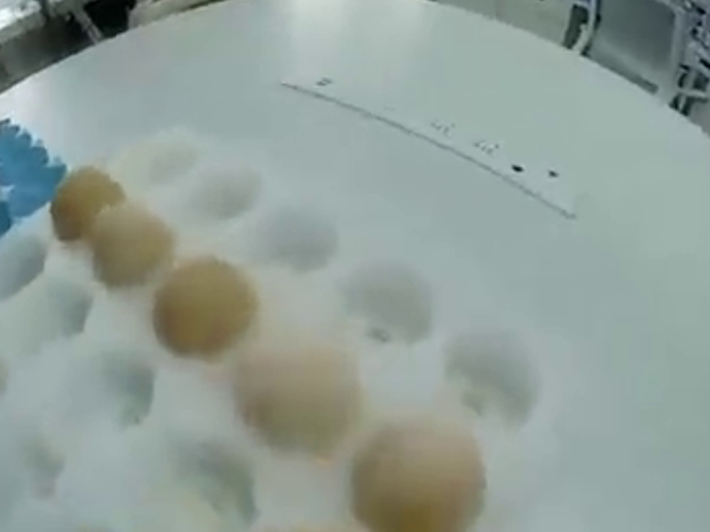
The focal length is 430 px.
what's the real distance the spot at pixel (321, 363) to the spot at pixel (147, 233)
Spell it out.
ten centimetres
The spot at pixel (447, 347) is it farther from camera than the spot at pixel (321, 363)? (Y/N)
Y
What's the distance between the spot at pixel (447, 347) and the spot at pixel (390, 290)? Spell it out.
three centimetres
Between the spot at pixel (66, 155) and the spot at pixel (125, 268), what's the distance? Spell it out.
twenty-two centimetres
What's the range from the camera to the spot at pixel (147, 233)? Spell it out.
seventeen centimetres
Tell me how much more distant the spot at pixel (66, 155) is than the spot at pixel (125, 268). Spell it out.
thirteen centimetres
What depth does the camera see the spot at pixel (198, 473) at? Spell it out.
twelve centimetres
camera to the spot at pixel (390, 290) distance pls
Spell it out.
eighteen centimetres
